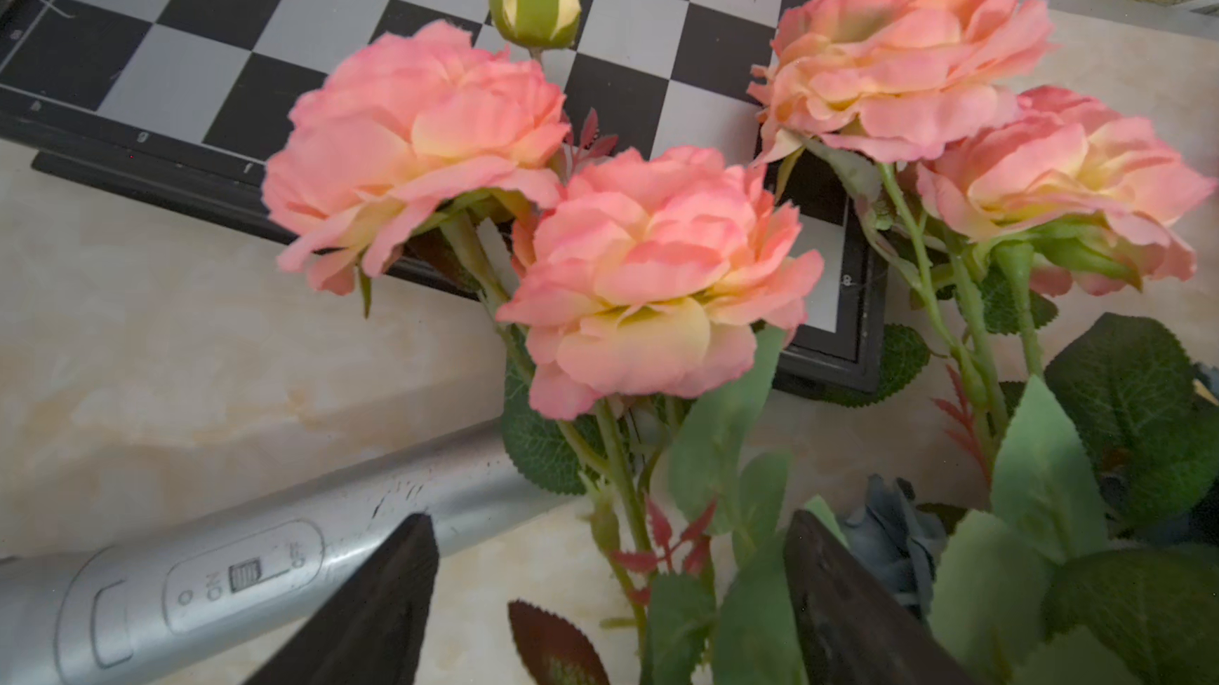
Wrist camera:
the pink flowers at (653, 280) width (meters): 0.06
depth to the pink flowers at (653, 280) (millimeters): 92
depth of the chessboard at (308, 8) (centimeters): 17
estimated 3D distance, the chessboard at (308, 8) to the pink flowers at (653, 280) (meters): 0.17
